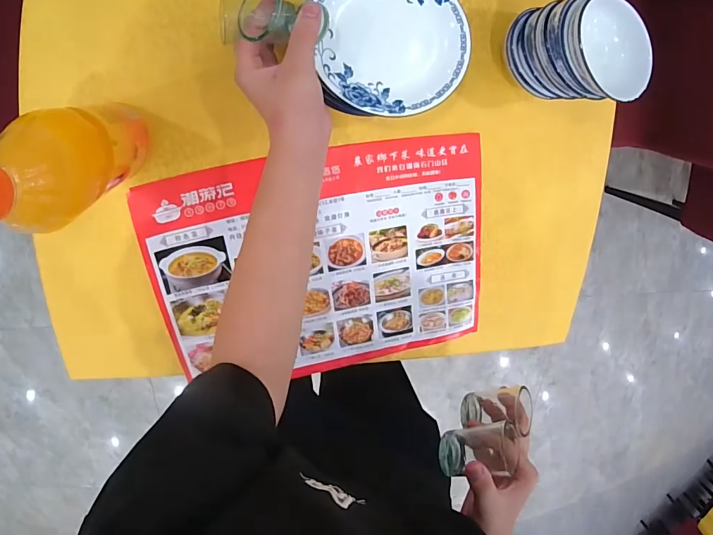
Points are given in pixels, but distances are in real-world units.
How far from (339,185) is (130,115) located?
0.807ft

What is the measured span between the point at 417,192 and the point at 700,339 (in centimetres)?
233.9

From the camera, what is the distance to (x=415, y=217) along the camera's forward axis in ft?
1.753

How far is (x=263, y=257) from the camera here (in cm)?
37.3

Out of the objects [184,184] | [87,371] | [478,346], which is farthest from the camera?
[478,346]

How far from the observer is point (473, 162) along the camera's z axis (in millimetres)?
521

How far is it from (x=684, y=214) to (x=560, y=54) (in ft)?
3.443

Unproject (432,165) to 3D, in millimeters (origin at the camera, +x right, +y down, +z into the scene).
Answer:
(92, -125, 512)

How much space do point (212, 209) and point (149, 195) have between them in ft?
0.249

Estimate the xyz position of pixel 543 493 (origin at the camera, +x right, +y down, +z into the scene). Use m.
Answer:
(1.056, 1.228, 2.004)

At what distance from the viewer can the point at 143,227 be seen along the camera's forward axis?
45.6cm

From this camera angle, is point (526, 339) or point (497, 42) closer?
point (497, 42)

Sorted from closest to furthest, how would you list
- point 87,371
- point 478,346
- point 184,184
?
point 184,184
point 87,371
point 478,346

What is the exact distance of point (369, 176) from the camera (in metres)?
0.502

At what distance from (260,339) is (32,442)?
4.805ft

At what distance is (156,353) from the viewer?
1.675 feet

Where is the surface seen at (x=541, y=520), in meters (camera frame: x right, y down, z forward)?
(1.150, 1.511, 2.132)

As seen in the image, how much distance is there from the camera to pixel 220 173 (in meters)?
0.459

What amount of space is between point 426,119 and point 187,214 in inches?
11.75

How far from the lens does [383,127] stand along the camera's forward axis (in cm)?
48.5

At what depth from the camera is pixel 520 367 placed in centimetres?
160.1

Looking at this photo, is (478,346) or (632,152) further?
(632,152)
